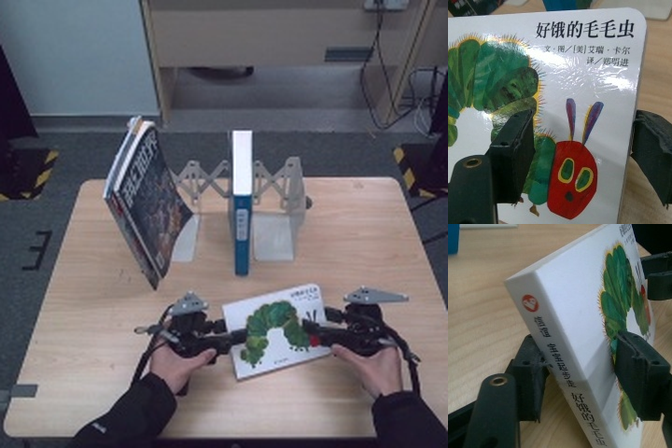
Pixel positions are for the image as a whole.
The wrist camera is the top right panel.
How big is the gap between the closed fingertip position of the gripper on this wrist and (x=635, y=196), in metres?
0.056

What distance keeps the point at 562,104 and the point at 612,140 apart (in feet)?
0.088

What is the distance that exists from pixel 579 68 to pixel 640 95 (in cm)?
9.1

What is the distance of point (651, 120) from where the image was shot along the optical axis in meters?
0.081

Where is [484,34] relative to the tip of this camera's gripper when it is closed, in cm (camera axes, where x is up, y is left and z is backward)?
(5.1, 5.5, -0.2)

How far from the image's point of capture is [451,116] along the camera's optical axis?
0.139m

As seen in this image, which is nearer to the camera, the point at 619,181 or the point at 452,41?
the point at 619,181

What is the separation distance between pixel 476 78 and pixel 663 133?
102 mm

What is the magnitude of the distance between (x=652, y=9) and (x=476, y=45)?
0.184 metres

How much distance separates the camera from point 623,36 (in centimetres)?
7.9

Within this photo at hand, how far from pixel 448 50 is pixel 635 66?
0.391 feet

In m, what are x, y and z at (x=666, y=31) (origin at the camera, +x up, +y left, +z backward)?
(0.076, -0.101, -0.187)

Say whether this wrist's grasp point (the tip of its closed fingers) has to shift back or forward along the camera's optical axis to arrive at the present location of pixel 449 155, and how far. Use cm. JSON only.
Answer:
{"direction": "forward", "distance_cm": 3.4}

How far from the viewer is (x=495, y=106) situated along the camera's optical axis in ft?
0.367

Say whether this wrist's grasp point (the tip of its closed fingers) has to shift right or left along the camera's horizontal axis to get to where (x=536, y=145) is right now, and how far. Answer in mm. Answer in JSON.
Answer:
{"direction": "left", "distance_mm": 23}

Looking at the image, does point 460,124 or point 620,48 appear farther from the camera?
point 460,124

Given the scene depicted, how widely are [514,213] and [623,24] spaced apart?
103 millimetres

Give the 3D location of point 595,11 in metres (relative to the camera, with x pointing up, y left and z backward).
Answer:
(0.041, -0.015, -0.083)

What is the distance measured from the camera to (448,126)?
143 mm

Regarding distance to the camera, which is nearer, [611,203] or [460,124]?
[611,203]

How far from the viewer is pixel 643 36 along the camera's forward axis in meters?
0.076

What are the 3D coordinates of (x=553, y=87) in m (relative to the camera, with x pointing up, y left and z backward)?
(0.011, 0.003, -0.093)

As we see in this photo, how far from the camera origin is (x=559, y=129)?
0.092 meters

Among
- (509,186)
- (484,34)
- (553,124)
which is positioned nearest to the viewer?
(509,186)

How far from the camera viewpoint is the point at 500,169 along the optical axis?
6.8 centimetres

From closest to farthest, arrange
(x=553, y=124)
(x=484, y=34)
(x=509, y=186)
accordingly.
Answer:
(x=509, y=186)
(x=553, y=124)
(x=484, y=34)

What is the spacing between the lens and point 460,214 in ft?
0.151
